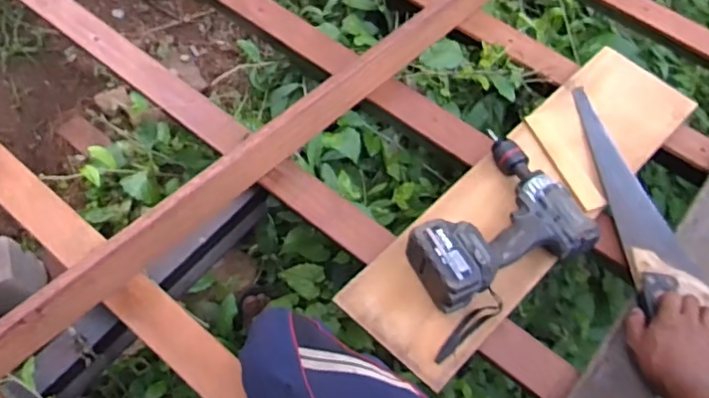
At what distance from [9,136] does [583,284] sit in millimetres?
1275

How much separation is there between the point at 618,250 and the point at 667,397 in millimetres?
230

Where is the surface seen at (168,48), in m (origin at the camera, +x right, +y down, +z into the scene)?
(-0.456, -0.370, 1.382)

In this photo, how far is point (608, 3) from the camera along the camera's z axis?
3.596 feet

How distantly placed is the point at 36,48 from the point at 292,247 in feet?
2.68

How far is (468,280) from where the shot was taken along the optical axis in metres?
0.73

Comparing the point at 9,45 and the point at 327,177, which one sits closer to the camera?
the point at 327,177

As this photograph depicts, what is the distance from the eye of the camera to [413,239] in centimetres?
76.5

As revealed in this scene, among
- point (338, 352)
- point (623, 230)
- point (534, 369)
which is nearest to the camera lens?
point (338, 352)

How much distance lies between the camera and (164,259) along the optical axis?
2.818ft

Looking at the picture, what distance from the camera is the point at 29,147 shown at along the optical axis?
122.5cm

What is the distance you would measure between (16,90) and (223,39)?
0.49 metres

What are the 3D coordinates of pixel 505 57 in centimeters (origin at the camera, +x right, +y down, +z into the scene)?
(27.4, -25.8, 102.3)

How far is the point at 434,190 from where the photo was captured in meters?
1.09

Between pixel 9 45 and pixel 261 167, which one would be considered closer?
pixel 261 167

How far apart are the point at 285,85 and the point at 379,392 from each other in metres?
0.69

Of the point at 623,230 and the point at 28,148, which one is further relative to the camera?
the point at 28,148

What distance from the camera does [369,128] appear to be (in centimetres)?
104.9

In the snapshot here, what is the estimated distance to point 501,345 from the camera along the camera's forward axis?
77.1cm

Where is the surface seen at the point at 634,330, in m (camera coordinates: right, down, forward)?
(0.367, 0.173, 0.738)

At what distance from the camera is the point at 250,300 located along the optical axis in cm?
109.5

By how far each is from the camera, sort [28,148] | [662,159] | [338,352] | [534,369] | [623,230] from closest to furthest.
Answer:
[338,352] → [534,369] → [623,230] → [662,159] → [28,148]

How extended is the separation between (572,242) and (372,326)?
29.8cm
